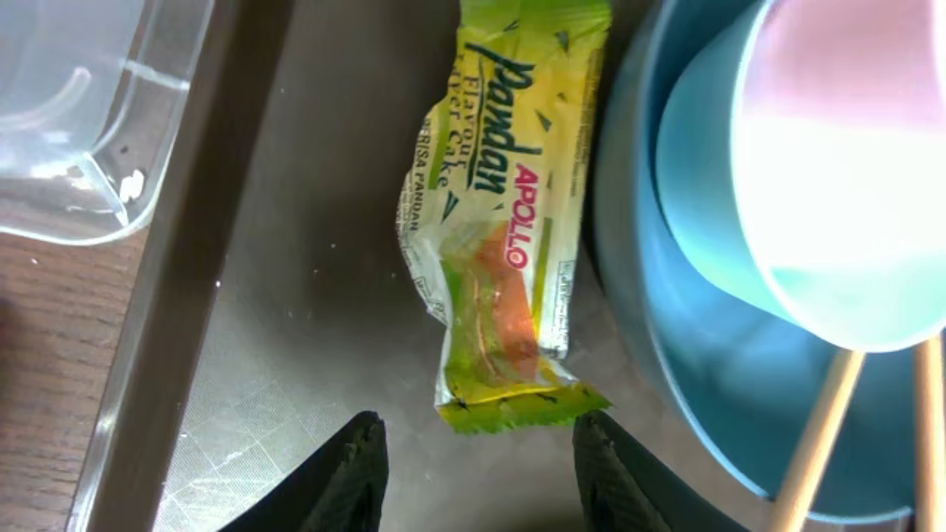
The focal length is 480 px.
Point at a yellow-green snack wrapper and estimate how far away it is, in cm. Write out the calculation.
Position in the image: (494, 185)
Endpoints: (398, 214), (580, 216)
Size in pixels = sqrt((580 - 398)^2 + (216 - 214)^2) = 182 px
Actual size: about 5.3 cm
Distance = focal length * actual size / size in pixels = 480 * 5.3 / 182 = 14.0 cm
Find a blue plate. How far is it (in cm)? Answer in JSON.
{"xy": [733, 362], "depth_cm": 17.9}
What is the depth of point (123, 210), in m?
0.121
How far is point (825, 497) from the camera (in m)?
0.146
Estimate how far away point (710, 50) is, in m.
0.134
